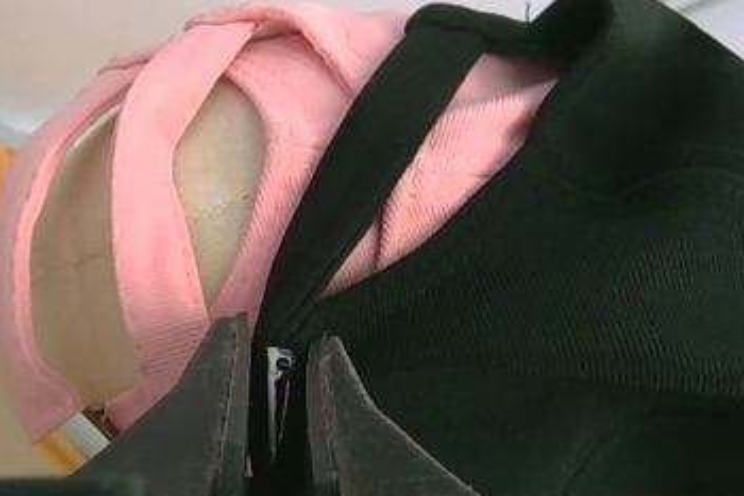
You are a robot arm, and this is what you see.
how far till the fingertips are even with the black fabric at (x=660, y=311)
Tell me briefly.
Still 1.1 centimeters.

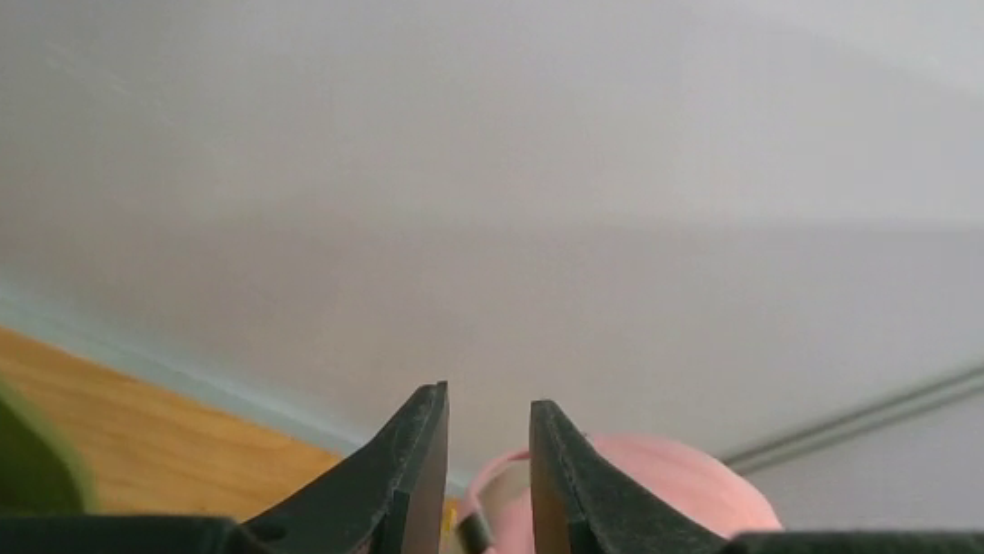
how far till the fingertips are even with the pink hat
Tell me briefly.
Still 7.9 centimeters.

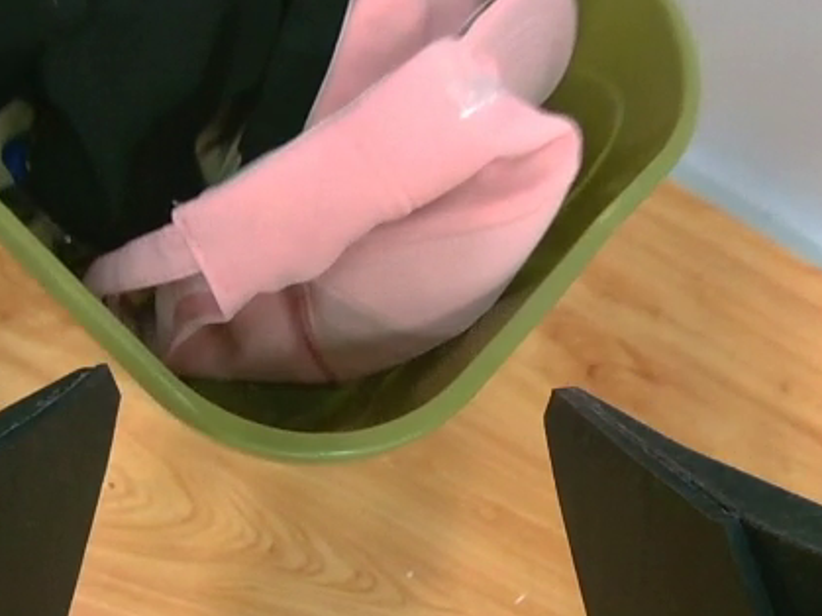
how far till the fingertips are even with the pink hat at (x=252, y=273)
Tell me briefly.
Still 6.5 centimeters.

